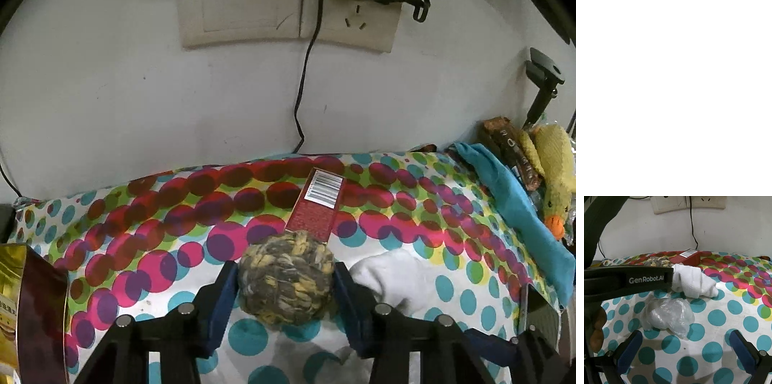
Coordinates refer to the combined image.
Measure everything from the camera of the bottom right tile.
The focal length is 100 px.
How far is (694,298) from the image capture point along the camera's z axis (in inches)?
5.64

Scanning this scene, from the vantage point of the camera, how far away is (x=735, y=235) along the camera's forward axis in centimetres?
19.8

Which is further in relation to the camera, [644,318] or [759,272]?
[759,272]

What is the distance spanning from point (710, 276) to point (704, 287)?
5.7 cm

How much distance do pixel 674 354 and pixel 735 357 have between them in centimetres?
7.1

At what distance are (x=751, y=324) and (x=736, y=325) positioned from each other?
2.3 centimetres

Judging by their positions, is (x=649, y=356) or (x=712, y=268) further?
(x=712, y=268)

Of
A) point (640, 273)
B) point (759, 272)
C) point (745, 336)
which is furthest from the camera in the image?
point (759, 272)

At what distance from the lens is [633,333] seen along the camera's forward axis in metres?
0.093

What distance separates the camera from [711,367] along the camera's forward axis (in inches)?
3.36

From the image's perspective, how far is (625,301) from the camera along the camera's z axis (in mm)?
183

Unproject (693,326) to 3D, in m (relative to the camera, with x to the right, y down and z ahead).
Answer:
(0.020, 0.046, 0.125)

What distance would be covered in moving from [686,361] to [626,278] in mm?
104

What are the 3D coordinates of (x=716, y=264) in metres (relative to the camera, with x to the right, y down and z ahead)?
(0.081, -0.057, 0.206)

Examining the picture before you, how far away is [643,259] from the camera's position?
0.282 metres

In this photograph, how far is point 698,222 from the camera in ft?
0.676

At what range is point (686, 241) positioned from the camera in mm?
254
